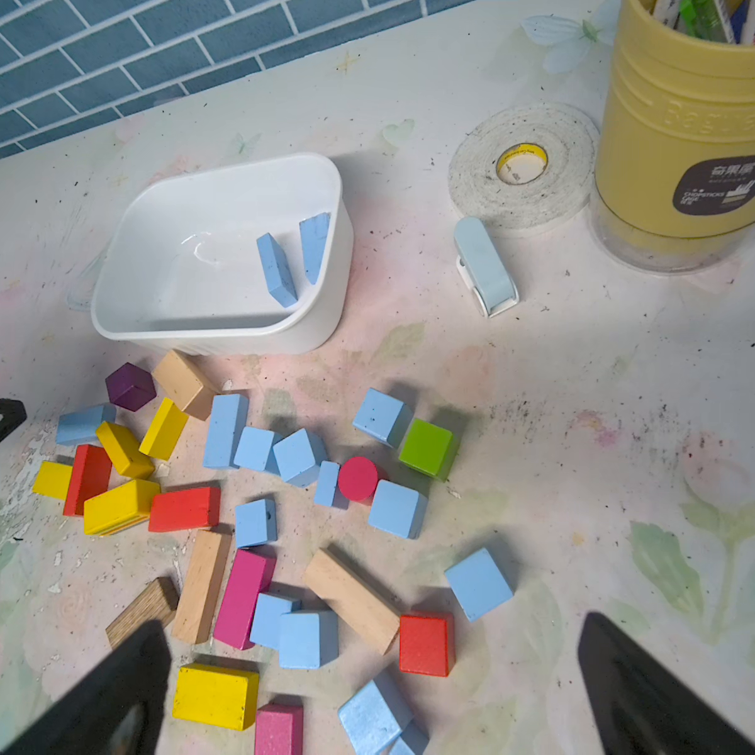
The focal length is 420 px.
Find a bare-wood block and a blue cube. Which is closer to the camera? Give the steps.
Bare-wood block: pixel (334, 583), depth ~ 29.8 cm
Blue cube: pixel (480, 588), depth ~ 25.3 cm
Comparison: 25.3 < 29.8
Closer: blue cube
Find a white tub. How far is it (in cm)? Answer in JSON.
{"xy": [178, 294], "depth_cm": 46.5}
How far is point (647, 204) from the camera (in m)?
0.254
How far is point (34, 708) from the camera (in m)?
0.366
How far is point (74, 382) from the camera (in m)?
0.478
